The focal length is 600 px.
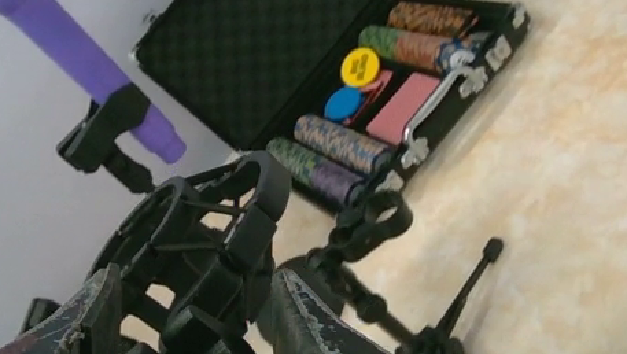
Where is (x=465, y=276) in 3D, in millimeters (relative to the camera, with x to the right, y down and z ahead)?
(133, 90, 559)

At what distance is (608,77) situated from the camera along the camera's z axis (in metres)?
0.605

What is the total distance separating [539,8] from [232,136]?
38.7 cm

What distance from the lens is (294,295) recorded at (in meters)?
0.118

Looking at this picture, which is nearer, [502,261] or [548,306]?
[548,306]

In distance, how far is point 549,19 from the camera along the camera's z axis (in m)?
0.688

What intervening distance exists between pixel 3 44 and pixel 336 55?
1.424 ft

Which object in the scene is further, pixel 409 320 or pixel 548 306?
pixel 409 320

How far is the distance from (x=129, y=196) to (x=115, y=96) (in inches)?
17.53

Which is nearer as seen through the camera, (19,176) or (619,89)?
(619,89)

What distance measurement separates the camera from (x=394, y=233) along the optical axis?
0.397 m

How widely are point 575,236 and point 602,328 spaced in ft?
0.273

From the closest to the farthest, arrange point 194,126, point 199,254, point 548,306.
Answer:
point 199,254, point 548,306, point 194,126

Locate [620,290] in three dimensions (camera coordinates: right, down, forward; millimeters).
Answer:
(226, 86, 483)

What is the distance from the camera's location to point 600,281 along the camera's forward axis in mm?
494

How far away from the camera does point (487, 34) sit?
2.267 ft

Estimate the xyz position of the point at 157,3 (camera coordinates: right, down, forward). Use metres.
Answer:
(-0.221, -0.244, 0.816)

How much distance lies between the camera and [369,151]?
2.147 ft

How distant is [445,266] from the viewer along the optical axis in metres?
0.577

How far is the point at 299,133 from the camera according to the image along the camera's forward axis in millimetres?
754

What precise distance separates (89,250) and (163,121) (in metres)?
0.447

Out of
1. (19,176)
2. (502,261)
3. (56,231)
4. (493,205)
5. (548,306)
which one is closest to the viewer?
(548,306)

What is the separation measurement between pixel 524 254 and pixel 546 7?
30.8 centimetres
